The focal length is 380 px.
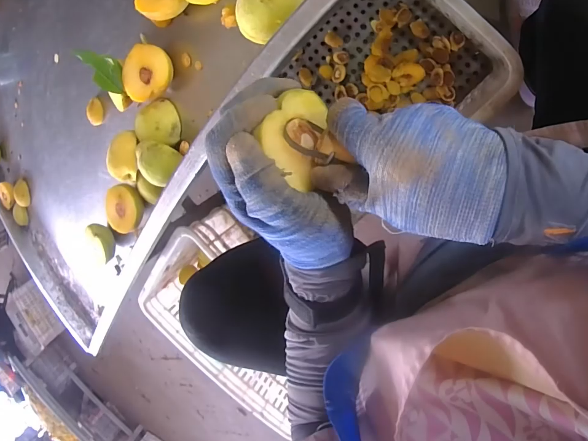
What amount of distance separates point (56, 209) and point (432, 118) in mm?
747

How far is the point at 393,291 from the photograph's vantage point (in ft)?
1.315

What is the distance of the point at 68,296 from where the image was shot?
79.6 cm

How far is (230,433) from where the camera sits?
63.72 inches

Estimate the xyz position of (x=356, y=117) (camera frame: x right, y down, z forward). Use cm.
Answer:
(3.5, -5.9, 20.8)

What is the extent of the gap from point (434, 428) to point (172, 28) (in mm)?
458

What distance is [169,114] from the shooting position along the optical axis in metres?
0.418

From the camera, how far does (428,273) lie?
356mm

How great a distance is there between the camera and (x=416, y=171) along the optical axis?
19.4 centimetres

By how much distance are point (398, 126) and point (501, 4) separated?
543 millimetres

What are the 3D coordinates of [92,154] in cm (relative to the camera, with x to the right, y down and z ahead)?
(-33.5, -9.6, 54.3)

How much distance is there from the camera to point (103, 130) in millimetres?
505

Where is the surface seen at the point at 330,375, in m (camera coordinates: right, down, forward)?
(0.022, 0.113, 0.259)

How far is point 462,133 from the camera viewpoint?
205 mm

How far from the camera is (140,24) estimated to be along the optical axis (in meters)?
0.405
